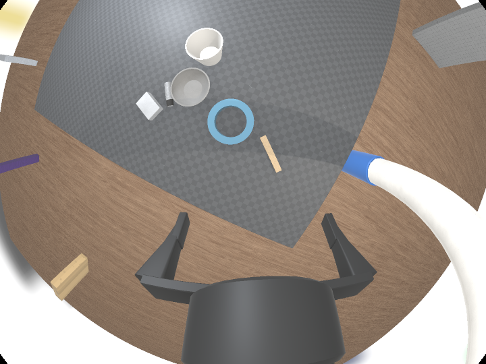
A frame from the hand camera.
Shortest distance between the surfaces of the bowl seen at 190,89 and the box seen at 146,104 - 0.046 meters
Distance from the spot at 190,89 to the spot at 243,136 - 0.184 meters
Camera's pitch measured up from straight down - 15°
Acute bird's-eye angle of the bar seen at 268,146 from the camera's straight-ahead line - 30°
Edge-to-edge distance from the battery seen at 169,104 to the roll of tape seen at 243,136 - 0.101 meters
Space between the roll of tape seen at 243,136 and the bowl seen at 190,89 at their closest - 0.028 meters
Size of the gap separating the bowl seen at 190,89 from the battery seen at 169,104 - 0.014 meters
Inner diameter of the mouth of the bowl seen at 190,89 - 0.092 meters
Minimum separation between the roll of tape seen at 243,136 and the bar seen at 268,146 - 0.025 meters
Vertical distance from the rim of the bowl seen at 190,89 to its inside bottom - 0.028 meters
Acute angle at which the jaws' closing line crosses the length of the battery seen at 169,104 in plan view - 81°
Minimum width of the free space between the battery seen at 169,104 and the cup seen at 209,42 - 0.088 meters
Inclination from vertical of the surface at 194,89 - 90°
